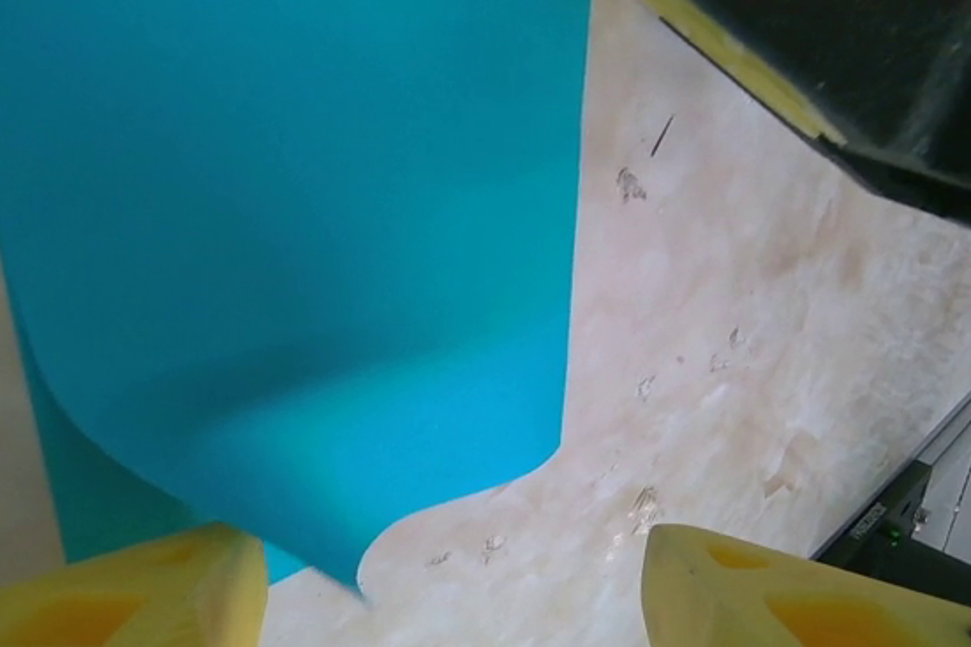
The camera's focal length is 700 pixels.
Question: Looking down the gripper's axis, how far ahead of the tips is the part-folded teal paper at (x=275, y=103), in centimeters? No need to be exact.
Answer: 2

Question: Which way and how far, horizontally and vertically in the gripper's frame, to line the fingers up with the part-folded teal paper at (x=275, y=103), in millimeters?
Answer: left 23 / up 56

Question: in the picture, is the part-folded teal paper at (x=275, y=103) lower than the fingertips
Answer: no

